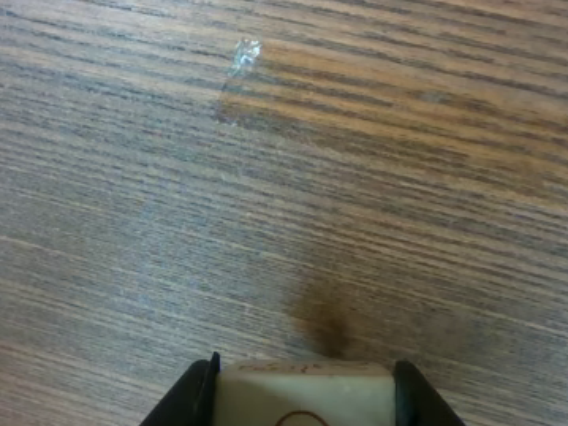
Query: What is the depth value of the point at (500, 105)? Answer in centimetres. Round it. Number only.
Result: 9
Query: I need to know: is the point at (78, 410) over 9 cm from the camera? True or false?
Result: true
Query: Taking depth into account, what's the distance between the point at (67, 355) and the point at (49, 409)? Answer in centimetres. Round it. Number only.
Result: 2
Query: Which is at less depth: the point at (416, 262) or the point at (49, 409)?
Result: point at (416, 262)
Query: Let me know the depth of the point at (67, 355). Answer in centimetres. Round it. Number only.
Result: 15
